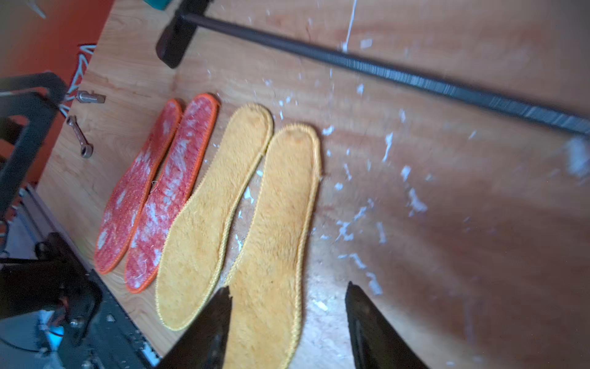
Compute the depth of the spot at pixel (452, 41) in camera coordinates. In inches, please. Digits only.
6.4
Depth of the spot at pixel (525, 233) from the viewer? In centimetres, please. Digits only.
12.6
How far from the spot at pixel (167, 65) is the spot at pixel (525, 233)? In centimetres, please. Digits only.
43.7
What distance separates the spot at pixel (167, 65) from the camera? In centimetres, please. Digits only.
32.4
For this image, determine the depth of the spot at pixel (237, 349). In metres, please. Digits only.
0.181
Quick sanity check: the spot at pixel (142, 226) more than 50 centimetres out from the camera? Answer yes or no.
no
